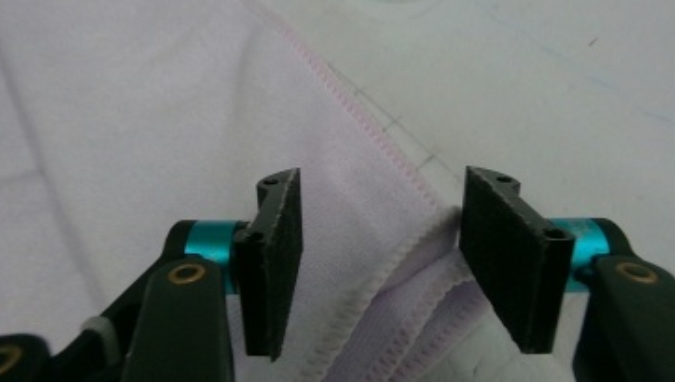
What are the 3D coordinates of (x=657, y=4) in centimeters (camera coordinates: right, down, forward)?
(11.5, -6.7, 14.2)

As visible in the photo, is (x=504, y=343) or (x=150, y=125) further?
(x=150, y=125)

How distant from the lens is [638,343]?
2.08 inches

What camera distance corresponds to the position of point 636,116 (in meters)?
0.127

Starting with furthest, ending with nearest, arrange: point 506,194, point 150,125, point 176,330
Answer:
point 150,125 > point 506,194 > point 176,330

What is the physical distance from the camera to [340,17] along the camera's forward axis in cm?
17.0

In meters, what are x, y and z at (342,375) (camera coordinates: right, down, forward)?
(0.001, 0.042, 0.094)

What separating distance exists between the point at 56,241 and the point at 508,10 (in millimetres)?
193

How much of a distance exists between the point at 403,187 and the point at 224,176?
0.215 ft

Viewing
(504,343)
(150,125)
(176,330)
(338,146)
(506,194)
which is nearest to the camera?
(176,330)

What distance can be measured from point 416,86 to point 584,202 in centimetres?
6.7

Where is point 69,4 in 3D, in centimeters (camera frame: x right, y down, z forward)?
(-14.2, -9.9, 21.4)

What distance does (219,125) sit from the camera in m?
0.159

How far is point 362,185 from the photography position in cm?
11.9

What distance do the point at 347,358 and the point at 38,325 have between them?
11.4 cm

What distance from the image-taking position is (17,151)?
176 millimetres

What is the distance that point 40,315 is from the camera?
0.140 metres

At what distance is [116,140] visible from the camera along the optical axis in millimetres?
166

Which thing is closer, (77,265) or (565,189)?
(565,189)

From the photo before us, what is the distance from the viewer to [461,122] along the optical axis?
0.139 meters

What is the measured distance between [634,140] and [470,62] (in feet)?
0.193
